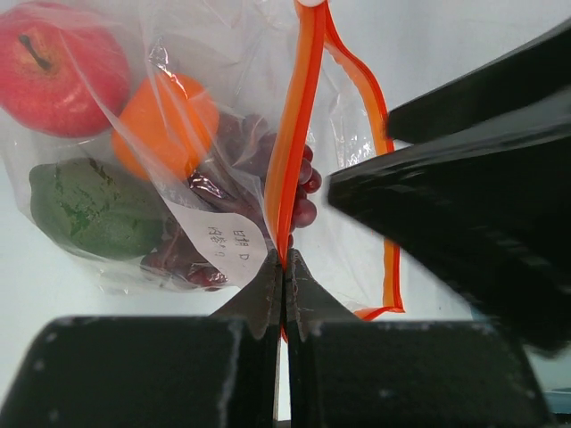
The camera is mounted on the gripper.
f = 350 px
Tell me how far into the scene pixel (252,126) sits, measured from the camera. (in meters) about 0.26 m
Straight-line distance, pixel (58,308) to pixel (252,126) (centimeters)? about 22 cm
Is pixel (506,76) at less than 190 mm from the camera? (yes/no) yes
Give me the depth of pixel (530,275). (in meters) about 0.09 m
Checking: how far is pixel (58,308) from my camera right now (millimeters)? about 278 mm
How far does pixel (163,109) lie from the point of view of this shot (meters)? about 0.23 m
